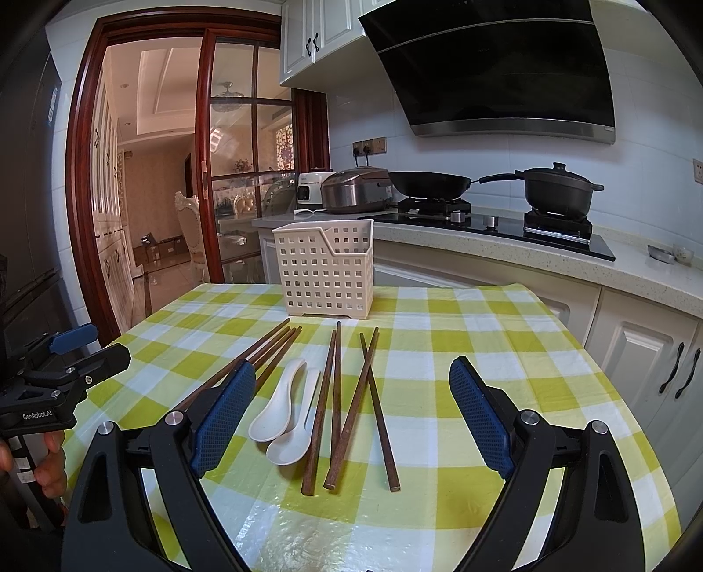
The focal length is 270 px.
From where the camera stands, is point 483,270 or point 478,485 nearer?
point 478,485

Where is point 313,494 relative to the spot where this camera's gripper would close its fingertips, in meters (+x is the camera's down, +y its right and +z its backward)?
(0.116, -0.030, -0.031)

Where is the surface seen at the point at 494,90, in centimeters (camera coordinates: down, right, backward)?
(-73.2, 51.6, -68.7)

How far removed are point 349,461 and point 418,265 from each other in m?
0.599

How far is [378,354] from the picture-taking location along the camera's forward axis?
13.20 inches

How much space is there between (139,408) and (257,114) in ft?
5.655

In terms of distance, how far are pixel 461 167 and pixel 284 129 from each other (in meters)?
1.174

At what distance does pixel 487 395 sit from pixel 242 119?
1.786 metres

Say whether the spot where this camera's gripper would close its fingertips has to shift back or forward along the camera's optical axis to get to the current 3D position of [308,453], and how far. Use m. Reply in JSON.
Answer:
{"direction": "forward", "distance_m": 0.069}

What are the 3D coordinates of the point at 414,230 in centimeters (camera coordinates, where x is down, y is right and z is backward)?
(-15.4, 15.7, -66.5)

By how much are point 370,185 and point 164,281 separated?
11.625 ft

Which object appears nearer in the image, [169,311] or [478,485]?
[478,485]

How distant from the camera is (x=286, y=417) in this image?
0.231m

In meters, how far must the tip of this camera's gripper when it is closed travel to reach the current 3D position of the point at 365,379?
0.172

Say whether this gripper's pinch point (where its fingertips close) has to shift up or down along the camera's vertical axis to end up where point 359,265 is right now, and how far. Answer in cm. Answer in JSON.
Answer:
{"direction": "up", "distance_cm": 7.4}

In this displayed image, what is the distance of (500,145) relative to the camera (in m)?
0.895

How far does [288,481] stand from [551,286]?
57.3cm

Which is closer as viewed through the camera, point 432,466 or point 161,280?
point 432,466

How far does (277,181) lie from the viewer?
5.341 ft

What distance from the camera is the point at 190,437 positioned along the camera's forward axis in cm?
6.3

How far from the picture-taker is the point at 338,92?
1.412 metres

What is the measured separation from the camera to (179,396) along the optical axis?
256mm

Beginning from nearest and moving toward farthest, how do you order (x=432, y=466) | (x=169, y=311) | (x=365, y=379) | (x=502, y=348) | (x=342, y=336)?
(x=432, y=466) < (x=365, y=379) < (x=502, y=348) < (x=342, y=336) < (x=169, y=311)

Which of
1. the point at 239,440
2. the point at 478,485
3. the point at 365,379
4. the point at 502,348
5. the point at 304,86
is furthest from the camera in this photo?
the point at 304,86

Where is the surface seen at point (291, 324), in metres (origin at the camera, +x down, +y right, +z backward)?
(0.054, -0.099, -0.425)

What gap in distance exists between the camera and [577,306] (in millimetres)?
424

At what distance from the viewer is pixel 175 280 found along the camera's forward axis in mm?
3311
